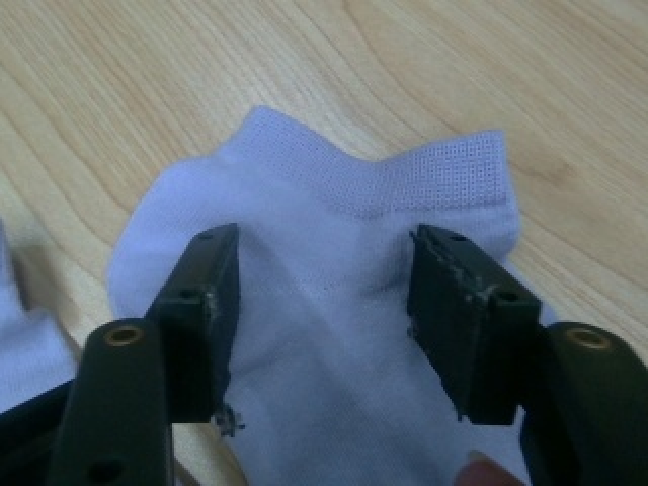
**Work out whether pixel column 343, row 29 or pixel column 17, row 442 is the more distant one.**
Comparing pixel column 343, row 29 with pixel column 17, row 442, the object at greater depth is pixel column 343, row 29.

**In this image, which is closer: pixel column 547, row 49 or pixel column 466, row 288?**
Of pixel column 547, row 49 and pixel column 466, row 288, the shallower in depth is pixel column 466, row 288.

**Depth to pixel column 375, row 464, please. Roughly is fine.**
Pixel column 375, row 464 is at a depth of 9 cm.

